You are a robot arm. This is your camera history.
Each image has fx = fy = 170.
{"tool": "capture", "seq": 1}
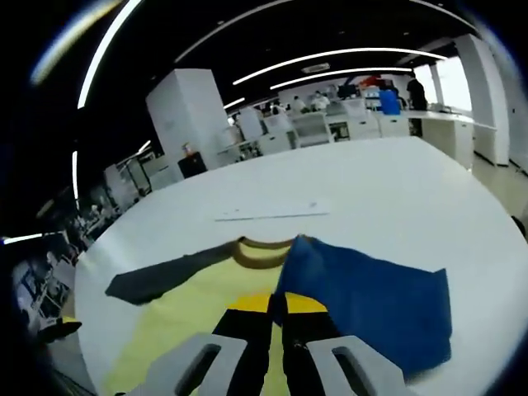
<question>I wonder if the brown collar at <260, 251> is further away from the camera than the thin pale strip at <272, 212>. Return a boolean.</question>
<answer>False</answer>
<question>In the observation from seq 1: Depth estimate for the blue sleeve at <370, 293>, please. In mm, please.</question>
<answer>160 millimetres</answer>
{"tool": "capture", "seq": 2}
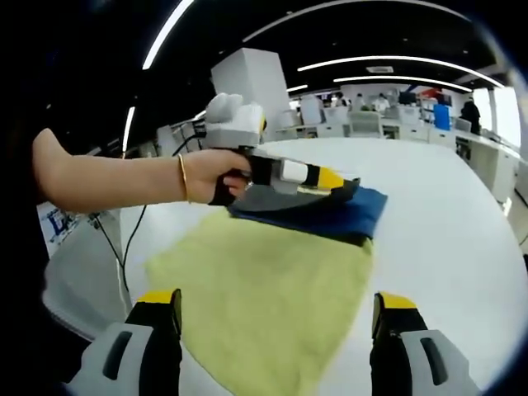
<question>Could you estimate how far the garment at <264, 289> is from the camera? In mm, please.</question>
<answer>195 millimetres</answer>
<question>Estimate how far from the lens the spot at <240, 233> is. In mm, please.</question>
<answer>308 millimetres</answer>
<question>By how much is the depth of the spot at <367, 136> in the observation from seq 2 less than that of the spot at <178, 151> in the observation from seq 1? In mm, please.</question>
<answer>807 millimetres</answer>
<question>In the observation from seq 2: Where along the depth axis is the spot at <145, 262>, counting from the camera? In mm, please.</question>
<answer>287 millimetres</answer>
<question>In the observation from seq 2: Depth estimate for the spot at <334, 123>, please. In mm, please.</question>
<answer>2114 millimetres</answer>
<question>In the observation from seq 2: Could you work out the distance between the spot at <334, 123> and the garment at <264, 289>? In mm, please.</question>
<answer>2487 millimetres</answer>
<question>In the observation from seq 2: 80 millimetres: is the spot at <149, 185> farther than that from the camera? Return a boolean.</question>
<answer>True</answer>
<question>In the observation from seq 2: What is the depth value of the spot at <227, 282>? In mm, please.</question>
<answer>213 millimetres</answer>
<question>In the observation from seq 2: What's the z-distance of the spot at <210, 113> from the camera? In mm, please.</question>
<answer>168 millimetres</answer>
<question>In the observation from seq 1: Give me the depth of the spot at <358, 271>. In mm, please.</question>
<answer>192 millimetres</answer>
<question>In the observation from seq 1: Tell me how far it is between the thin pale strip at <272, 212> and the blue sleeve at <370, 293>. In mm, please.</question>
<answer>274 millimetres</answer>
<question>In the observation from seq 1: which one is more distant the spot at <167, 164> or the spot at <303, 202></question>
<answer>The spot at <167, 164></answer>
